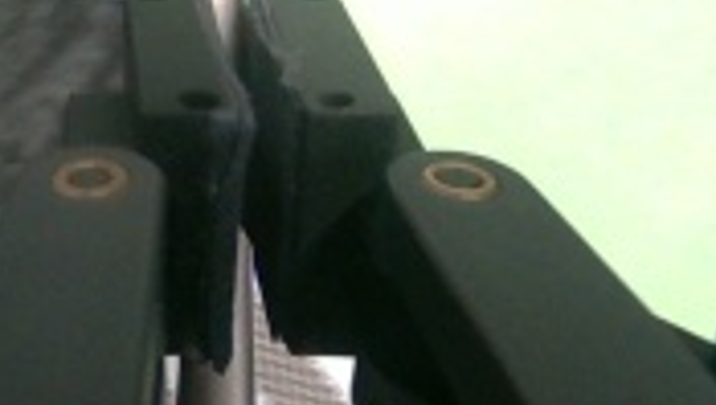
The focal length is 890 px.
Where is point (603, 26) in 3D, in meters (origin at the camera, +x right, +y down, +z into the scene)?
(0.048, -0.036, 0.193)

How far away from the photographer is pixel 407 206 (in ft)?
0.261

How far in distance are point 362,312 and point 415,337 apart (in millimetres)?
10

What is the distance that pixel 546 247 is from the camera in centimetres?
7.7

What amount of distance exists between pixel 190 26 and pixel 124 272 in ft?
0.135

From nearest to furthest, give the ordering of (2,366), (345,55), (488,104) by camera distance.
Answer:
(2,366), (345,55), (488,104)

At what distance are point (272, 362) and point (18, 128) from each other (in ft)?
0.206

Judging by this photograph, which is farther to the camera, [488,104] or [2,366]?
[488,104]

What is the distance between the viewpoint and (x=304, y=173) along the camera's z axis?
0.286 ft

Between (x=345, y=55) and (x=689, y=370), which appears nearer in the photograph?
(x=689, y=370)

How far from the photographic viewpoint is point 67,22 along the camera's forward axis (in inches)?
5.25

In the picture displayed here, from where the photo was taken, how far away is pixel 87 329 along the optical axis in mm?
61

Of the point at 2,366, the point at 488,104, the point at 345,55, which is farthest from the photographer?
the point at 488,104

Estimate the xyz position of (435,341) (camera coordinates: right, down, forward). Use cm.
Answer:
(0.6, 1.1, 7.4)

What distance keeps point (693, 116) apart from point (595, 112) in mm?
23

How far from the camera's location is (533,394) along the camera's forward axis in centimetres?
6.2

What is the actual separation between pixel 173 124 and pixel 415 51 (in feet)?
0.323

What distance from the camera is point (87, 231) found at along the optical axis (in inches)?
2.77

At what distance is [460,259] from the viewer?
0.242 ft

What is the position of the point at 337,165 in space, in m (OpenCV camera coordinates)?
(-0.002, -0.004, 0.088)

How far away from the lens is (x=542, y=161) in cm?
18.6
